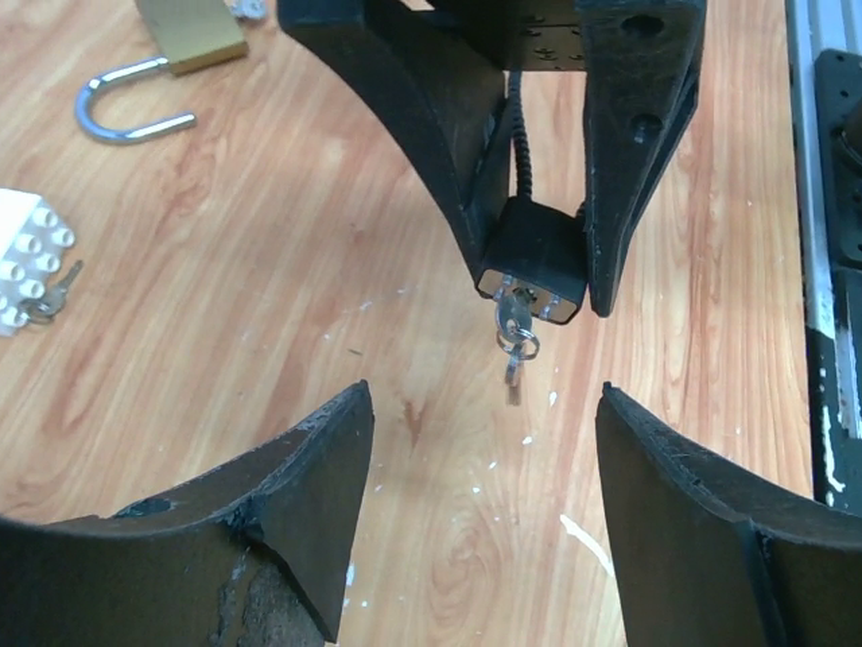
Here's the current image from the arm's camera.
**For a robot that picked up the key near x=42, y=309, which way would it carry it to reach the brass padlock near x=213, y=46, left or right in the frame?**
right

**To land on the brass padlock near x=213, y=46, should the key near x=42, y=309 move up or down on screen?**
up

**Looking at this image, if the gripper moves 220mm forward, will the fingertips stop short of the brass padlock near x=213, y=46?**
yes

